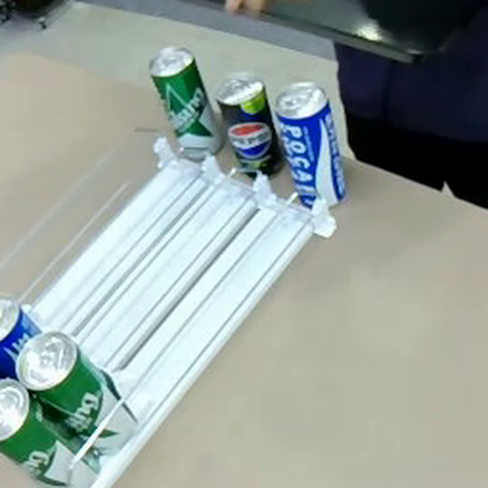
Shove the blue can located at (303,108) toward the green can located at (175,71): does it go left or right in this picture?

left

From the camera's view, does putting your hand on the left side of the blue can located at (303,108) and pushing move the blue can located at (303,108) toward the green can located at (175,71)?

no

